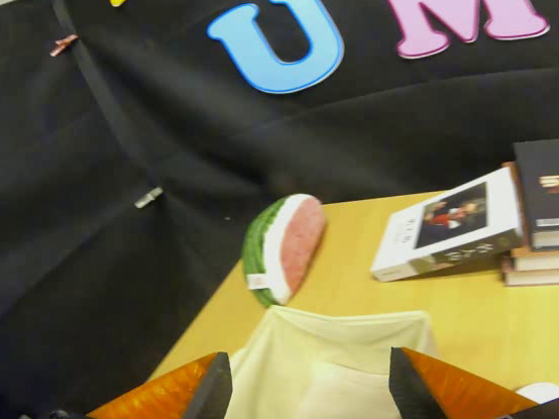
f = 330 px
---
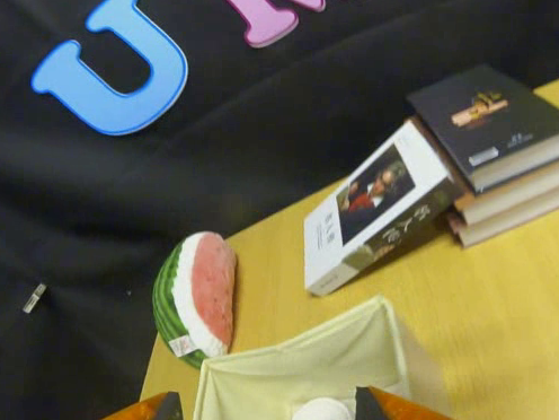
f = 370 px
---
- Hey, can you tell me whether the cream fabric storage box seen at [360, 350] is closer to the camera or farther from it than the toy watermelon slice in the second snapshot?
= closer
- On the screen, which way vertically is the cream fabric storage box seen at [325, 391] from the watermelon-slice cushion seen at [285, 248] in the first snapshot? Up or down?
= down
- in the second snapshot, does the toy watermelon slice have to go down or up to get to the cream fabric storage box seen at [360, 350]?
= down
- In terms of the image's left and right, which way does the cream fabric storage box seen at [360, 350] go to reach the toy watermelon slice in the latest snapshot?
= left
